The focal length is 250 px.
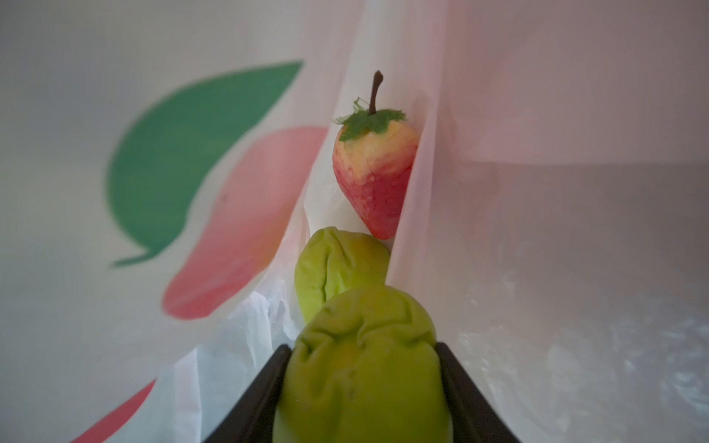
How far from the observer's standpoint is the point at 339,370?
0.075 m

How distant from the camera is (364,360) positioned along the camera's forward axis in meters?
0.074

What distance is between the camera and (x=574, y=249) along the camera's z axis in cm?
9.4

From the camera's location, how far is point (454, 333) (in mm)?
141

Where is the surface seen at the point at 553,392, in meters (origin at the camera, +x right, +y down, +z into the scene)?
(0.083, 0.071, 0.107)

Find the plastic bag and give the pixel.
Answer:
(556,114)

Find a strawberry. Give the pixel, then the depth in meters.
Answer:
(374, 176), 0.118 meters

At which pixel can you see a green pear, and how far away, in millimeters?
[365, 387], 70 millimeters

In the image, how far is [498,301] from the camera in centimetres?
11.9

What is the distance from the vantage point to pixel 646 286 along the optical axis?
8.1 centimetres

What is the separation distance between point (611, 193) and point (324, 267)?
136mm

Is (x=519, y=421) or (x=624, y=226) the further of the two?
(x=519, y=421)

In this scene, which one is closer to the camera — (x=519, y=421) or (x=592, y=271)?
(x=592, y=271)

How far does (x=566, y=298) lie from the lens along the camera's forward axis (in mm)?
98

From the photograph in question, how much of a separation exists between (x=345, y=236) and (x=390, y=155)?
67mm

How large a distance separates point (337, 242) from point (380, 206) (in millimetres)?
46

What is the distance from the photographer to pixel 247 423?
6.1cm

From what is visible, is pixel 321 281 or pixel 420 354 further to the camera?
pixel 321 281

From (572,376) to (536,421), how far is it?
32 millimetres

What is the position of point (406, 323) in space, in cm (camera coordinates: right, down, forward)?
(1.6, 3.4, 8.5)
